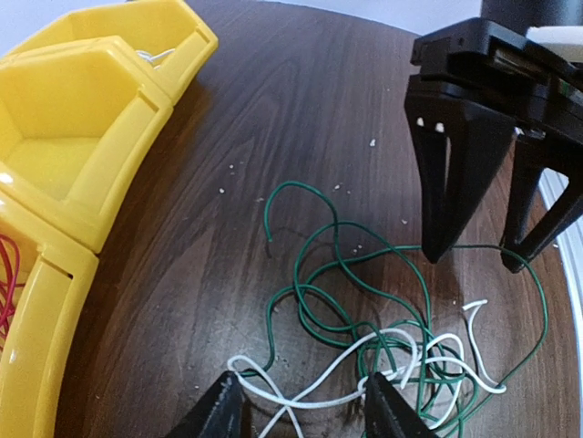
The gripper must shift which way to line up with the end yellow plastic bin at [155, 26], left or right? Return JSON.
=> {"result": "left"}
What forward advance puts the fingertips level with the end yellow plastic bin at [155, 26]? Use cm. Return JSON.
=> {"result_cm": 23}
